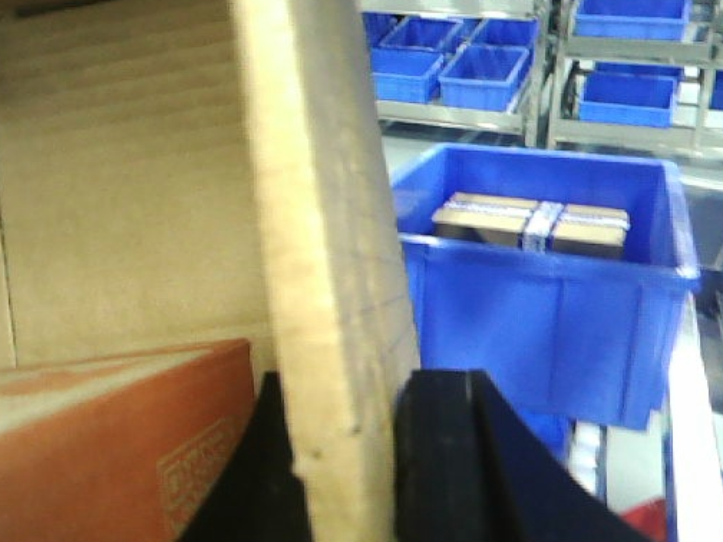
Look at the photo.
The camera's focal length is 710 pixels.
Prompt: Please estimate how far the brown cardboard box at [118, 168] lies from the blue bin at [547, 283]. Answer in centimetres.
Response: 44.9 cm.

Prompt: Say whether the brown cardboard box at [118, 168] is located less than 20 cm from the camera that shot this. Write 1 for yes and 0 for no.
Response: 0

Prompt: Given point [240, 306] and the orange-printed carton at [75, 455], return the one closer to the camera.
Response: The orange-printed carton at [75, 455].

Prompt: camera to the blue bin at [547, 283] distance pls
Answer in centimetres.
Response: 63.9 cm.

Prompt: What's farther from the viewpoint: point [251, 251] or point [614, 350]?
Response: Point [614, 350].

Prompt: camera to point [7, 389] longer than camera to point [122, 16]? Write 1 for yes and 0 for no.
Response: 0

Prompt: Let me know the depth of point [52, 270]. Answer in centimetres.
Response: 29.3 cm.

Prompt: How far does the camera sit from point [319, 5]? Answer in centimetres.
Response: 9.2 cm.

